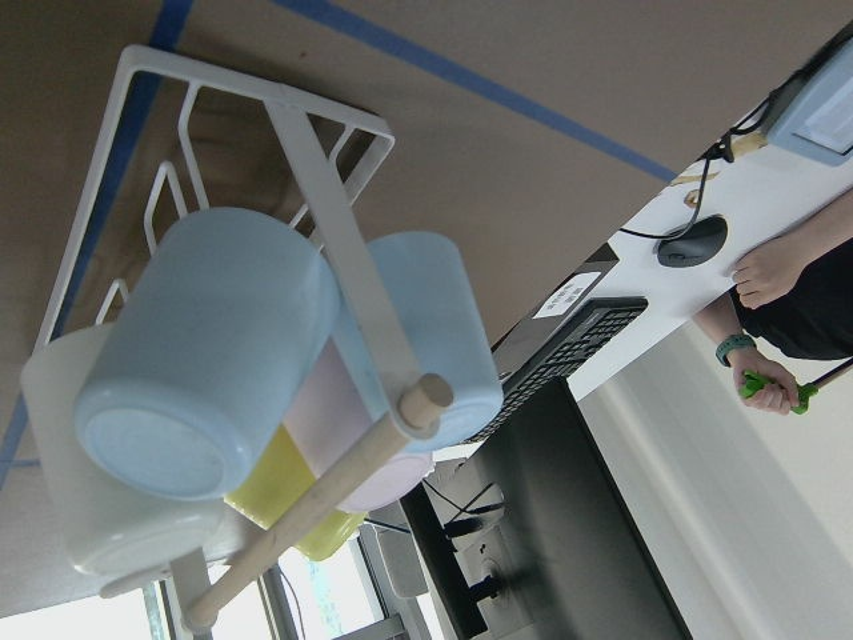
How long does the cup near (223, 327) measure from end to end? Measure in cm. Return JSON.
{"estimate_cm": 10.1}
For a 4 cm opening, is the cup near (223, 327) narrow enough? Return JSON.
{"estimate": false}
